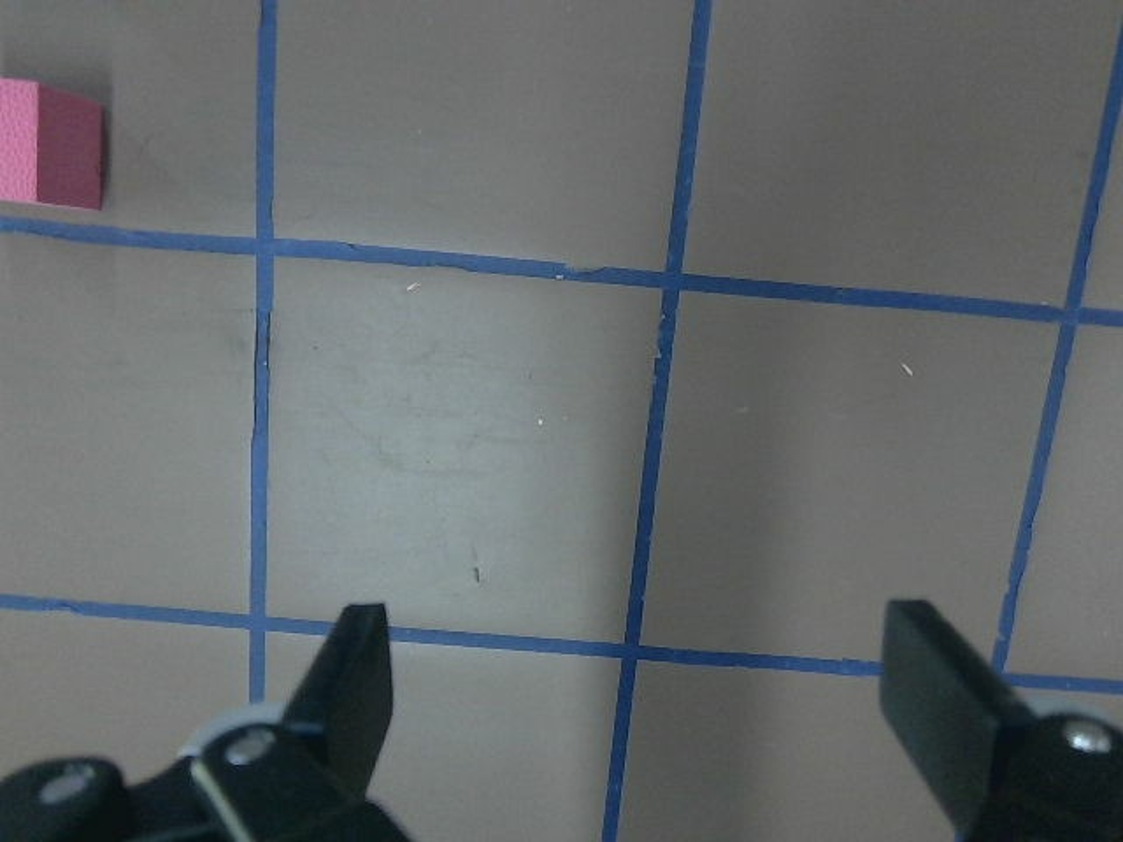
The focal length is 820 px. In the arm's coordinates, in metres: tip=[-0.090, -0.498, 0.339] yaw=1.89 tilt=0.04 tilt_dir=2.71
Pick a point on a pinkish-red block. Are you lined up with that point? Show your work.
Pinkish-red block: pixel (48, 127)
Spot straight below the gripper: (592, 382)
Gap right in the picture ~ -0.279 m
Gap up in the picture ~ 0.146 m
Picture right, in the arm's axes = (cos(yaw), sin(yaw)) = (cos(1.89), sin(1.89)) = (-0.314, 0.949)
Picture up, in the arm's axes = (-sin(yaw), cos(yaw)) = (-0.949, -0.314)
Move = gap right * picture right + gap up * picture up = -0.279 * (-0.314, 0.949) + 0.146 * (-0.949, -0.314) = (-0.051, -0.311) m
Target = tip + move = (-0.090, -0.498) + (-0.051, -0.311) = (-0.141, -0.809) m
Length of the move = sqrt((-0.051)**2 + (-0.311)**2) = 0.315 m
Lined up (within 0.02 m)? 0.315 >= 0.02, so no
